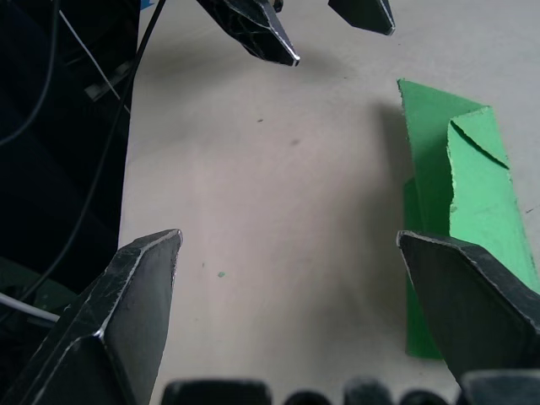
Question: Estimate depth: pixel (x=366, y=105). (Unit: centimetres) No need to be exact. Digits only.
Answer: 20

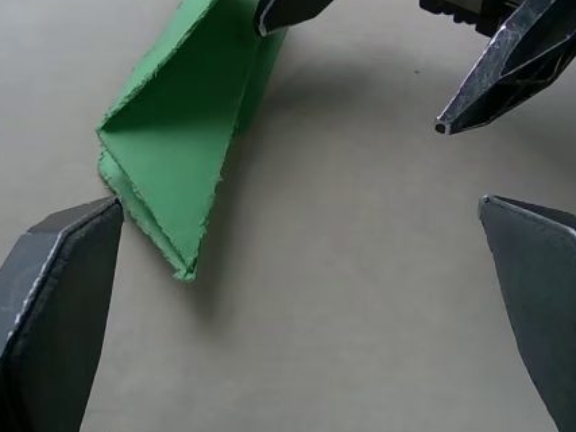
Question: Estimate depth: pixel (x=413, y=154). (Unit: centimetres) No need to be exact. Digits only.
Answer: 20

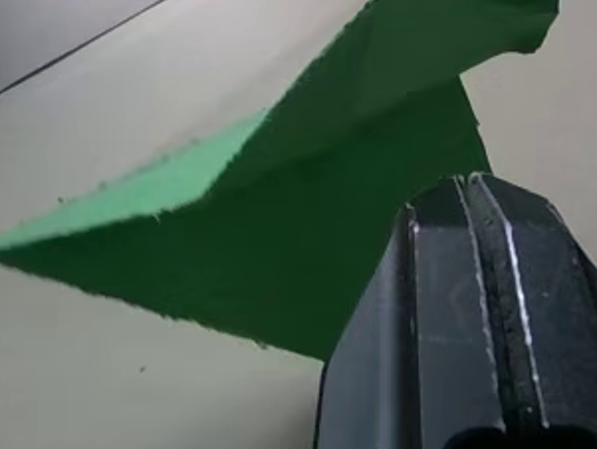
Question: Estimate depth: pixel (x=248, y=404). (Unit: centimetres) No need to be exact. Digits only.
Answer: 21

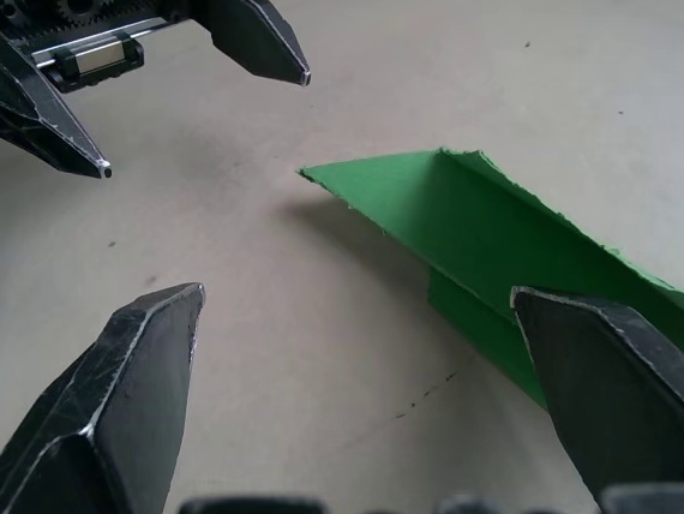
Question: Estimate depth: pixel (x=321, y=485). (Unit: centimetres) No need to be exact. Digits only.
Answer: 12

